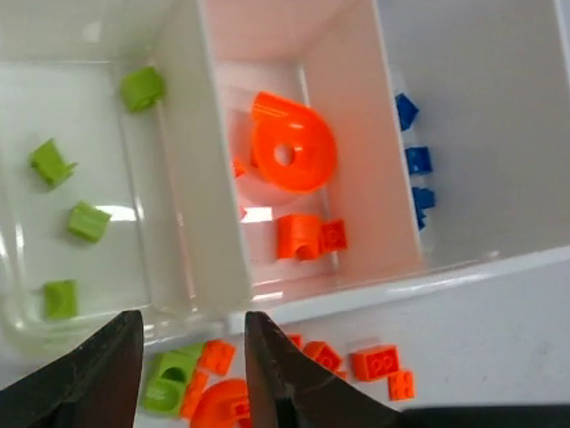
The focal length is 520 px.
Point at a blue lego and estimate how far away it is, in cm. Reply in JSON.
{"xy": [408, 110], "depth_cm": 31.1}
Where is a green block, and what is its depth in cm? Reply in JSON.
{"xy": [87, 223], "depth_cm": 22.7}
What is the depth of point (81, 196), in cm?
24.1
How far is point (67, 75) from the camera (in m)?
0.244
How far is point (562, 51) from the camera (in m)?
0.243
